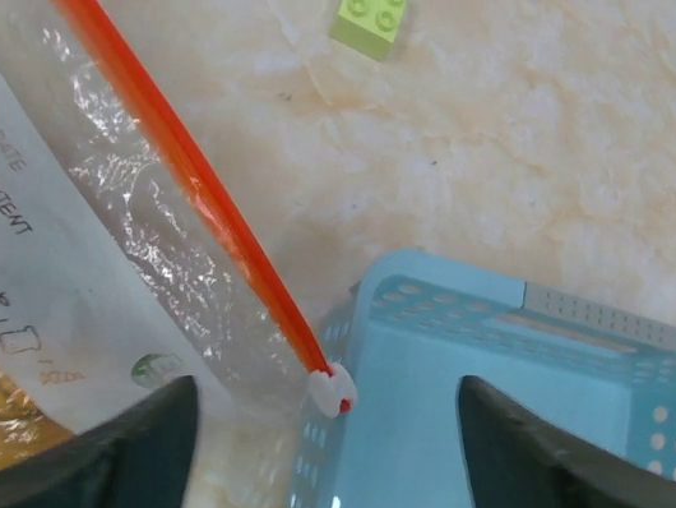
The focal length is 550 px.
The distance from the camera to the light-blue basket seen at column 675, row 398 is 12 inches.
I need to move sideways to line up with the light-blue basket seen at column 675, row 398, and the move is 7 inches right.
